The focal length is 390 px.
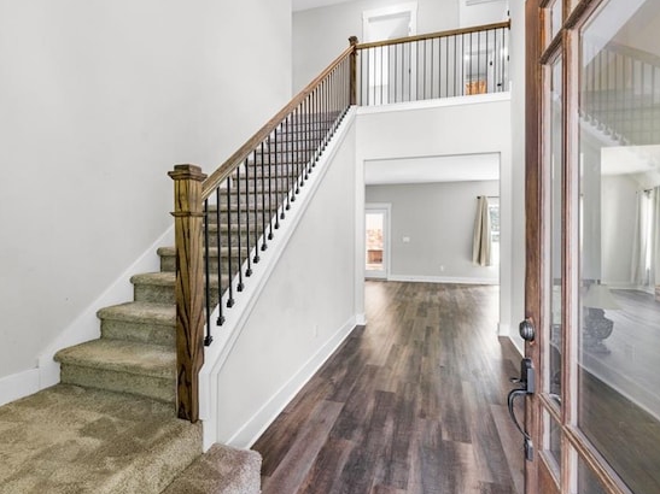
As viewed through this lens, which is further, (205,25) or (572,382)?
(205,25)

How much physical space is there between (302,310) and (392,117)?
278 centimetres

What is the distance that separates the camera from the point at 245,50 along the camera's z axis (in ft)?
13.4

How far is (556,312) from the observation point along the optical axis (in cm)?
105

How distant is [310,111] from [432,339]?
2.62m

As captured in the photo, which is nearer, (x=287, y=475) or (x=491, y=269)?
(x=287, y=475)

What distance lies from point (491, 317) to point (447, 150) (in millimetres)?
2363

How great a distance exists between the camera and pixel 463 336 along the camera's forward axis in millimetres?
4212

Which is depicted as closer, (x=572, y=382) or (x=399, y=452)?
(x=572, y=382)

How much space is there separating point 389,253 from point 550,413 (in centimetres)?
832

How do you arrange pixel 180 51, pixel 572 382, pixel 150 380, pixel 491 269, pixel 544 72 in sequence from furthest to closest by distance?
pixel 491 269 → pixel 180 51 → pixel 150 380 → pixel 544 72 → pixel 572 382

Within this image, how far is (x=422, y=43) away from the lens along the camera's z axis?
21.5ft

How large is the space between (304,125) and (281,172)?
49 cm

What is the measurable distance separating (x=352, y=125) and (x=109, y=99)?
2701 mm

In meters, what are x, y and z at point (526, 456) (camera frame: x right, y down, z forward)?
(0.59, 0.63, 1.15)

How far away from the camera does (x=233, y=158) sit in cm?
209

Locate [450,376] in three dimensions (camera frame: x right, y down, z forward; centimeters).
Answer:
(96, 103, 306)

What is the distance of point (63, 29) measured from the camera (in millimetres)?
2237

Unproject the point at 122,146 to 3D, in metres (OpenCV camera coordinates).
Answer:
(-1.36, -0.66, 2.62)

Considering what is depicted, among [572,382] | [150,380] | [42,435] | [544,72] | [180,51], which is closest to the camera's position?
[572,382]

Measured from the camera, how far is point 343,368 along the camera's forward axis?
327 centimetres

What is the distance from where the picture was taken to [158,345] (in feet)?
7.41

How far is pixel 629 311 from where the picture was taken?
0.81 m
